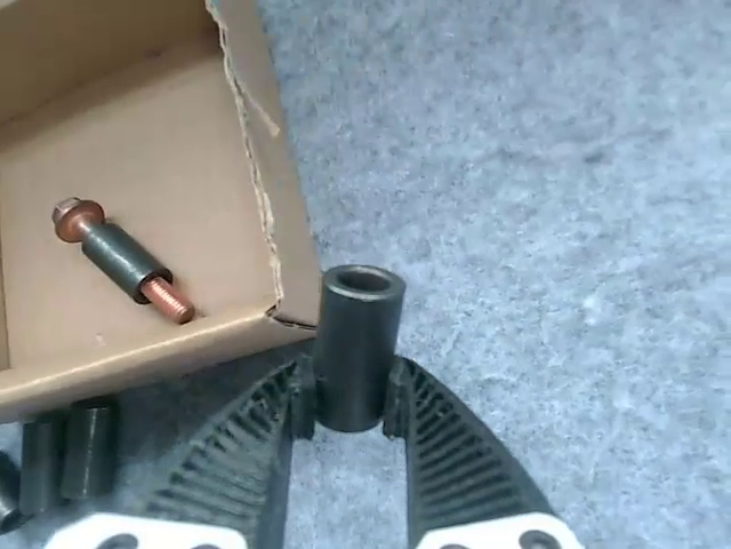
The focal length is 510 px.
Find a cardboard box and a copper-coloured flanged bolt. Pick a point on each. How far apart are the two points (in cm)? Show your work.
Cardboard box: pixel (141, 109), depth ≈ 23.6 cm
Copper-coloured flanged bolt: pixel (112, 251), depth ≈ 20.5 cm
Offset in the image plane ≈ 6.6 cm
Depth offset = 23.6 − 20.5 = 3.1 cm
Distance = √(offset in the image plane² + depth offset²) = √(6.6² + 3.1²) = 7.3 cm
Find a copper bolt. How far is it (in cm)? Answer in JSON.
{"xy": [77, 216], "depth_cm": 21.3}
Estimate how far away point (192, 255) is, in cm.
21.6
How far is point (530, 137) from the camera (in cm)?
19.1
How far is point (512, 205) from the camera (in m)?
0.188
